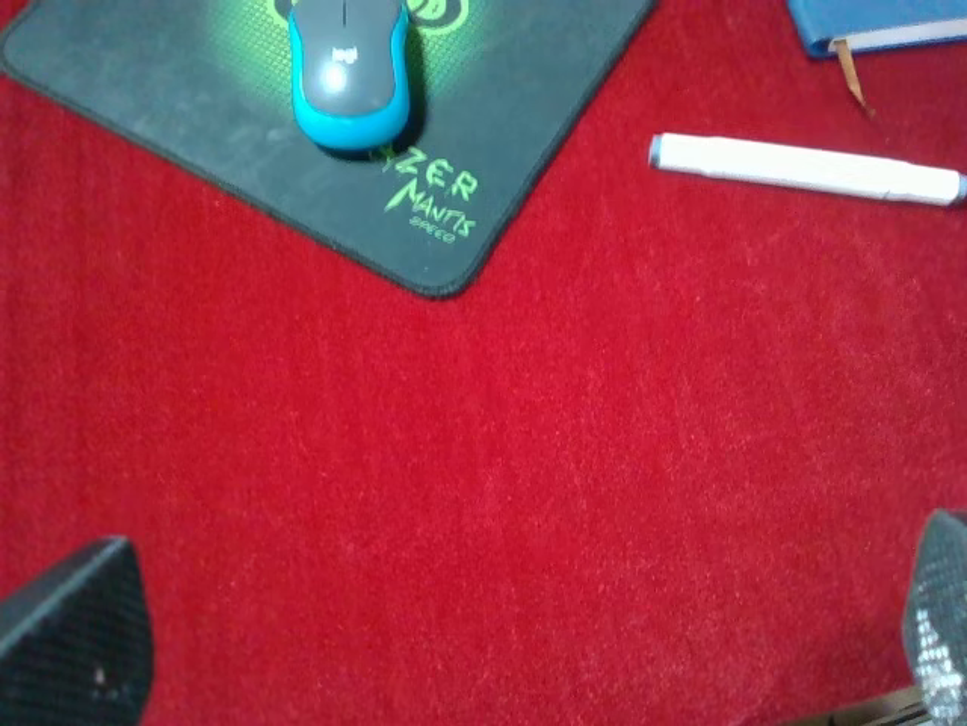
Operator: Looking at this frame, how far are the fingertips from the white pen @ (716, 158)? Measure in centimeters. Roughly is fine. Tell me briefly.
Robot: The gap from the gripper tips to the white pen @ (716, 158) is around 36 centimeters.
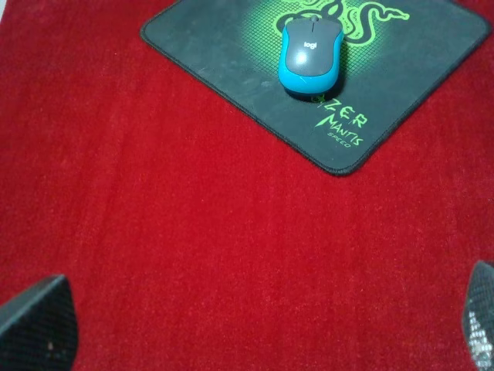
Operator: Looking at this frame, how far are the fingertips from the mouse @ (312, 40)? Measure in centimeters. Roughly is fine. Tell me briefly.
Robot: The gap from the gripper tips to the mouse @ (312, 40) is around 34 centimeters.
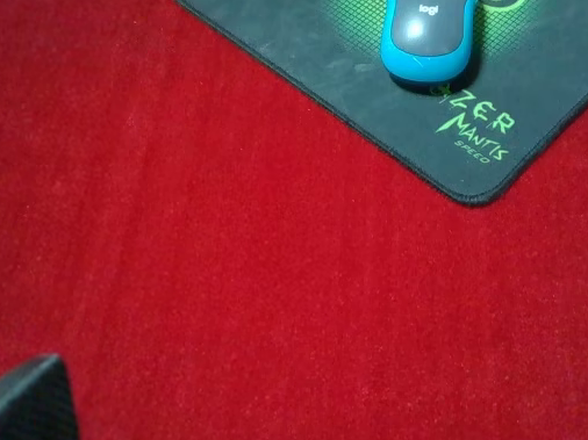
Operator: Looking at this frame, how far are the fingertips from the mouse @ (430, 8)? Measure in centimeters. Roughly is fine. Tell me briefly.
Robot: The gap from the gripper tips to the mouse @ (430, 8) is around 34 centimeters.
